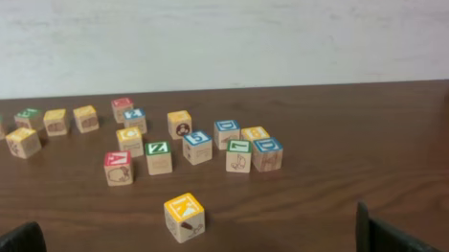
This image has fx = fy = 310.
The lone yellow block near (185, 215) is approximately 1.6 in in width.
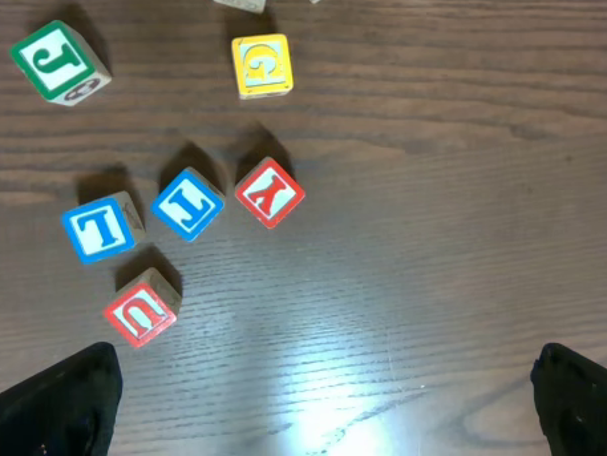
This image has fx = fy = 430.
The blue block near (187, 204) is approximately 1.2 in in width.
